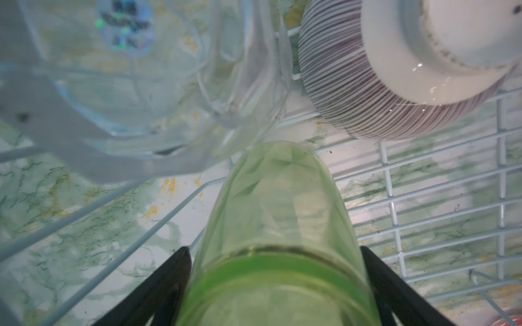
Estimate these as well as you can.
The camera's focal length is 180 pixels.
Question: How far does the TCP still need to travel forward to reach the level of the dish rack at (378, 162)?
1) 8 centimetres
2) 13 centimetres
3) 3 centimetres
4) 4 centimetres
Answer: 1

Question: Which way is the dish rack from the fingertips, left or right, and how far?
1) 9 centimetres left
2) 9 centimetres right
Answer: 2

